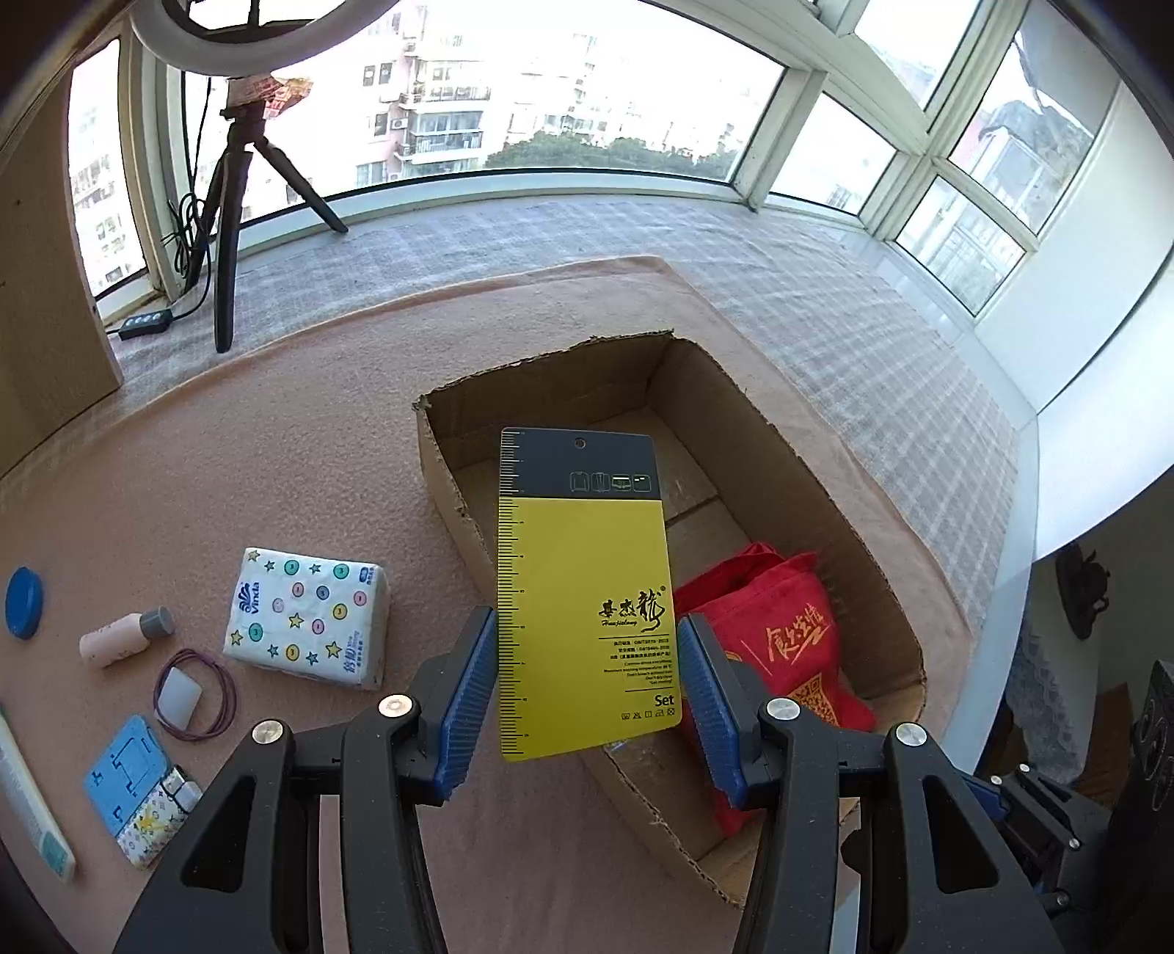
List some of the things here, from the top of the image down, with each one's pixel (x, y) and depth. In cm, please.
1. cardboard box: [728, 479], 27.5 cm
2. red fabric bag: [771, 613], 19.3 cm
3. white tissue pack: [323, 618], 16.5 cm

